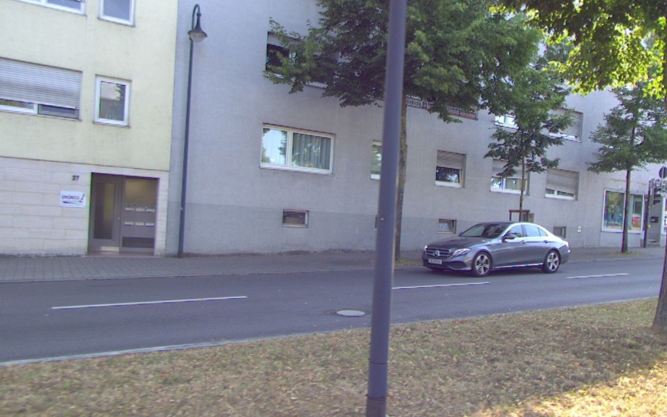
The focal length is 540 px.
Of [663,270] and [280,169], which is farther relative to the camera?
[280,169]

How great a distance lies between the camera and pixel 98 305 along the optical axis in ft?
27.0

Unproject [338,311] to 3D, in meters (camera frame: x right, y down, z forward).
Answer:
(0.08, 1.50, 8.16)

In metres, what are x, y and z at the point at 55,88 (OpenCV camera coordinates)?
(-7.11, -2.96, 14.33)

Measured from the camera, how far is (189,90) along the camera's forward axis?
15952mm

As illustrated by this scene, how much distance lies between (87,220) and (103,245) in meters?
0.84

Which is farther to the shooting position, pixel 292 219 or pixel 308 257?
pixel 292 219

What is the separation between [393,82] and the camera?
3549 mm

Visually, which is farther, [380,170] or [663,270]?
[663,270]

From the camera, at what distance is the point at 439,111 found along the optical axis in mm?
18371

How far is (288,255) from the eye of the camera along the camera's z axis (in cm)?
1646

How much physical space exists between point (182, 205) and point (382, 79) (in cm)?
1329

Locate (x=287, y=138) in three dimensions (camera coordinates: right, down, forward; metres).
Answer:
(-1.46, -2.20, 17.82)

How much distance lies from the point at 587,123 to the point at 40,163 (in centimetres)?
2342

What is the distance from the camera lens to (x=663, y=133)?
6254 mm

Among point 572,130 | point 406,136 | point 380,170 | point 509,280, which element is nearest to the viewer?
point 380,170

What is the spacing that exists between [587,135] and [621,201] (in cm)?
362

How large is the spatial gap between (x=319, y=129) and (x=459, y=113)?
21.1 ft

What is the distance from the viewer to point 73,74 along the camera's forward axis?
14.5 meters

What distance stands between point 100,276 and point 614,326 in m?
9.86

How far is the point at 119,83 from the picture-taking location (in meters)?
15.2

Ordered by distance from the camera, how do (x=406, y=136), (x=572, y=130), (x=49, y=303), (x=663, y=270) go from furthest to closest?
(x=572, y=130) → (x=406, y=136) → (x=49, y=303) → (x=663, y=270)

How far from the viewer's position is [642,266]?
55.1 feet
